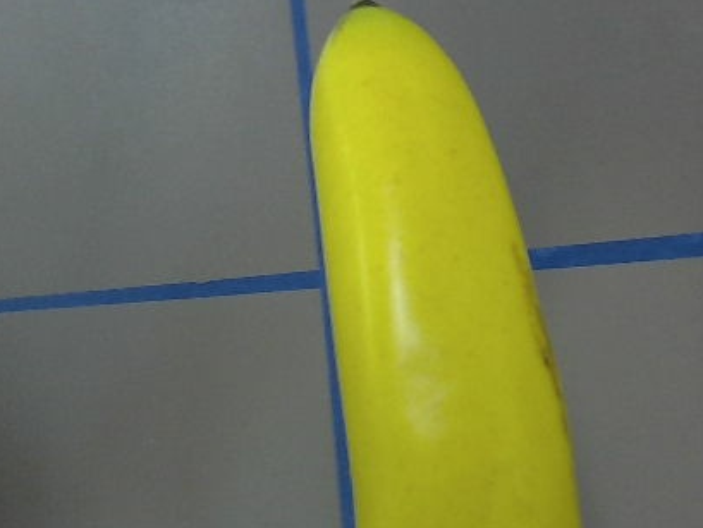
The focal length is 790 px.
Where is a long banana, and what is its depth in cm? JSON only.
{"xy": [468, 525], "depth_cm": 11.9}
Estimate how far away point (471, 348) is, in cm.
12.5
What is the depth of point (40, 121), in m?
0.563
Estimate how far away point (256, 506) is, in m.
0.462
